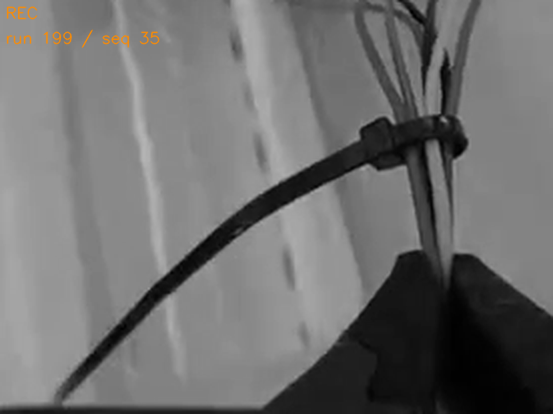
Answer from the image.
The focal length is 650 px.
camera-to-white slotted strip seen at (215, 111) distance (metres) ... 0.281
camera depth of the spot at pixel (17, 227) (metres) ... 0.320
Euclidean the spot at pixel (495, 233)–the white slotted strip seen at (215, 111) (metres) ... 0.129
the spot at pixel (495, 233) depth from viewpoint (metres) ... 0.221
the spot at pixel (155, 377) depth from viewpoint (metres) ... 0.272
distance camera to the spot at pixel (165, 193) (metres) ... 0.285
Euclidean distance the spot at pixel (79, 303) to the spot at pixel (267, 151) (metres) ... 0.107
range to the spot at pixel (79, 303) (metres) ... 0.296
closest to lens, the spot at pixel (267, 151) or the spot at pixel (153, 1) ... spot at pixel (267, 151)
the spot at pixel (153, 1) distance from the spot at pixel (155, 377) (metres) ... 0.167
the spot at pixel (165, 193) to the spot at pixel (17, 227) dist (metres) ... 0.081
